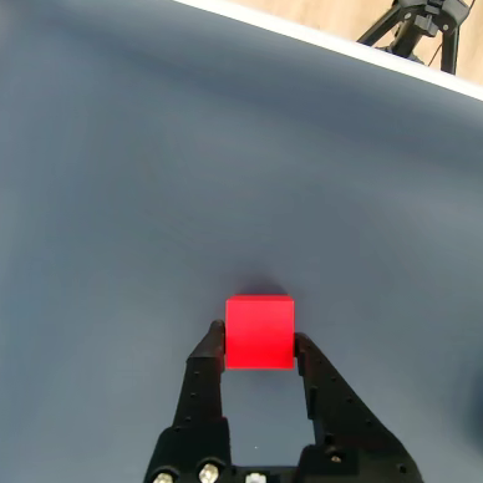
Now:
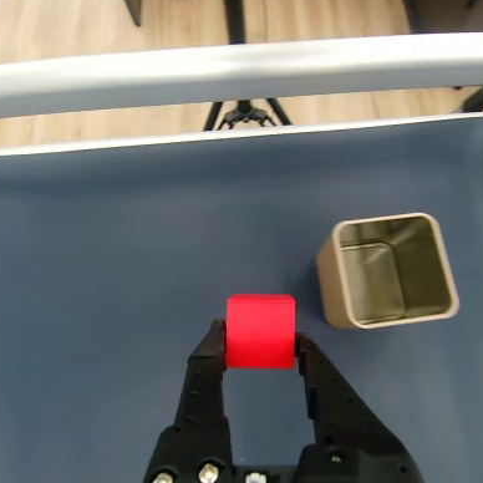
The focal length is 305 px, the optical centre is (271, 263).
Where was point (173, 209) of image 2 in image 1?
[338, 151]
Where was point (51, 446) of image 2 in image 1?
[44, 451]
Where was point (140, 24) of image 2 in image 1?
out of view
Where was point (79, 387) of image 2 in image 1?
[106, 383]
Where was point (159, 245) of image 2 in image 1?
[296, 206]
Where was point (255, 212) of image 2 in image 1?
[472, 210]
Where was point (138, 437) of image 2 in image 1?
out of view
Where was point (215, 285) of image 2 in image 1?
[363, 308]
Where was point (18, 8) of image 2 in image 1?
out of view
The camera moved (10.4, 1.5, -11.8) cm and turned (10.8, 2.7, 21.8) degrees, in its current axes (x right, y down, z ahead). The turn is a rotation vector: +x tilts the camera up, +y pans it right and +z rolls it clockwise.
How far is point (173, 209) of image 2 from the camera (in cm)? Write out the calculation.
In image 1: (338, 151)
Lens distortion: small
With the camera's turn undone = (338, 151) rotated by (-10.8, -2.7, -21.8) degrees = (287, 199)
Shift in x = 287 - 173 = 114 px
Pixels from centre = 287 - 271 = 16 px
Depth = (focal length * move right - pixels from centre * move ahead) / shift = (305 * 10.4 - 16 * (-11.8)) / 114 = (3172 - (-188.8)) / 114 = 3360.8 / 114 = 29.5 cm
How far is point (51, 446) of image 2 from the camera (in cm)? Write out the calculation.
In image 1: (44, 451)
Lens distortion: small
With the camera's turn undone = (44, 451) rotated by (-10.8, -2.7, -21.8) degrees = (95, 647)
Shift in y = 647 - 446 = 201 px
Pixels from centre = 647 - 263 = 384 px
Depth = (focal length * move down - pixels from centre * move ahead) / shift = (305 * 1.5 - 384 * (-11.8)) / 201 = (457.5 - (-4531.2)) / 201 = 4988.7 / 201 = 24.8 cm
